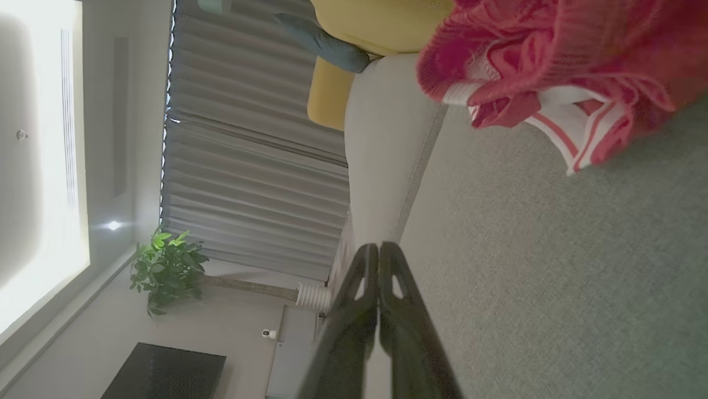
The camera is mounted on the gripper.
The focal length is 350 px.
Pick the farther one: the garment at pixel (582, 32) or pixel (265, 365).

pixel (265, 365)

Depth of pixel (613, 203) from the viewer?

about 0.151 m

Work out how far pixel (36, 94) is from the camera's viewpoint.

about 2.398 m

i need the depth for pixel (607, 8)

about 0.096 m

